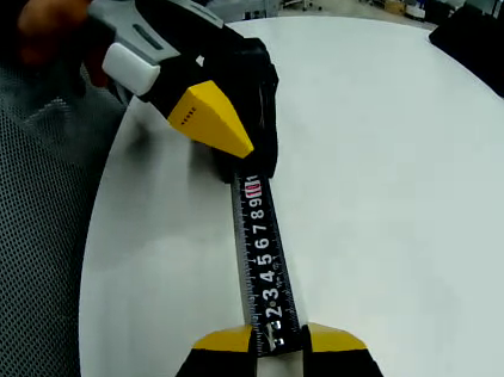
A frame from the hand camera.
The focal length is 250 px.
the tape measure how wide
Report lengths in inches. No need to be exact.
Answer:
1 in
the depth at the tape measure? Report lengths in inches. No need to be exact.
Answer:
5 in
